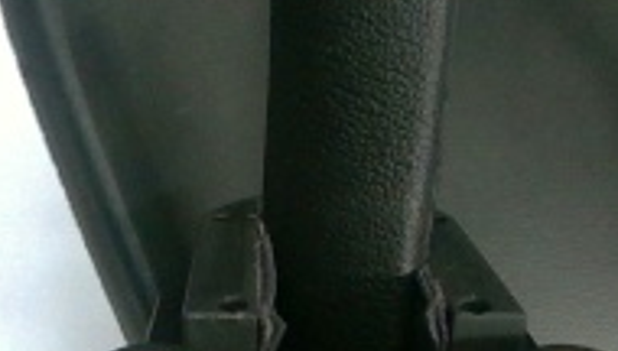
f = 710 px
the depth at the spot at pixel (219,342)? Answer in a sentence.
The distance from the camera to the spot at pixel (219,342) comes out to 7.7 cm.
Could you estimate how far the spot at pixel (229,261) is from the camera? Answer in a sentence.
The camera depth at the spot at pixel (229,261) is 8.8 cm.
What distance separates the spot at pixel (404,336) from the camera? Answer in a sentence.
The range from the camera to the spot at pixel (404,336) is 8.9 cm.
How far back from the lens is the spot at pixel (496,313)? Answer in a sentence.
The depth of the spot at pixel (496,313) is 8.1 cm.
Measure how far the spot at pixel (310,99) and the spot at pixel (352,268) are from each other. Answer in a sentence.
The straight-line distance between the spot at pixel (310,99) and the spot at pixel (352,268) is 2.2 cm.
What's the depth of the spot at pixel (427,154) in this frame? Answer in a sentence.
In camera coordinates, the spot at pixel (427,154) has a depth of 9.0 cm.
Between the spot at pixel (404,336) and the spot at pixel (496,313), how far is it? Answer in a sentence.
The distance from the spot at pixel (496,313) to the spot at pixel (404,336) is 1.3 cm.
